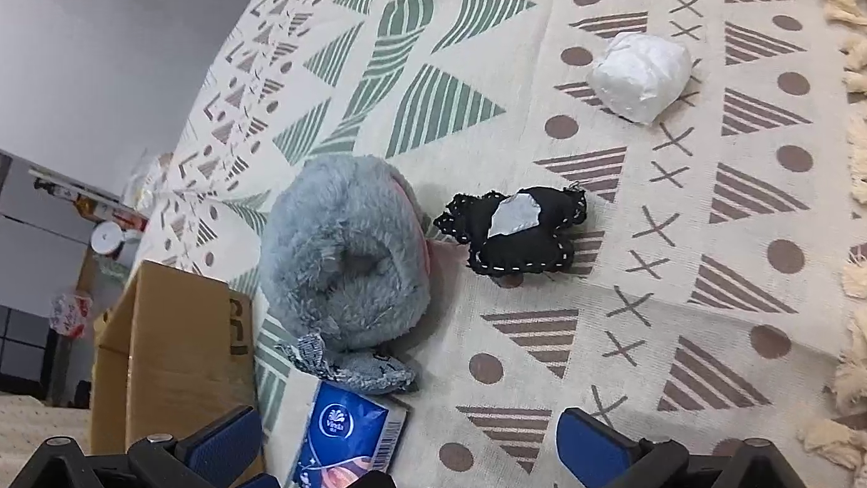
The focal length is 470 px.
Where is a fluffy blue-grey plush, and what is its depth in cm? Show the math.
Pixel: (343, 272)
Endpoints: (343, 155), (343, 384)
Span in pixels = 384 - 155 = 229 px
Physical span: about 10.1 cm
Distance = focal length * physical span / span in pixels = 470 * 10.1 / 229 = 20.7 cm
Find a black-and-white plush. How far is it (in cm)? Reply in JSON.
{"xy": [534, 250], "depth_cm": 17.9}
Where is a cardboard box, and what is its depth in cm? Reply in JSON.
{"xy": [173, 349], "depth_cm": 27.4}
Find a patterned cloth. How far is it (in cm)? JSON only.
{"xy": [433, 35], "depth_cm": 29.2}
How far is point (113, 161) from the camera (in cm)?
120.7
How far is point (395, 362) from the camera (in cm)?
22.1
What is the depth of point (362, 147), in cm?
28.7
